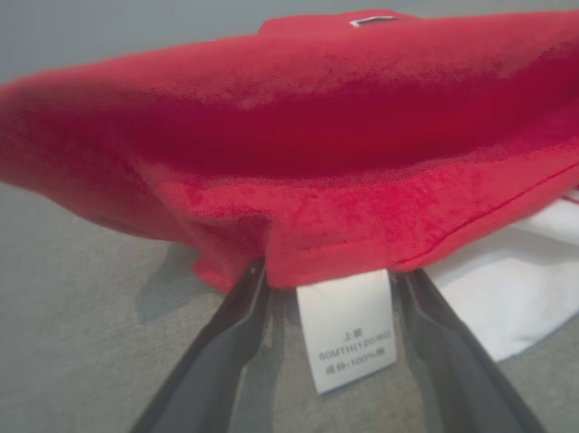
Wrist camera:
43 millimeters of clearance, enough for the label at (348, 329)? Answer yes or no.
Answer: Yes.
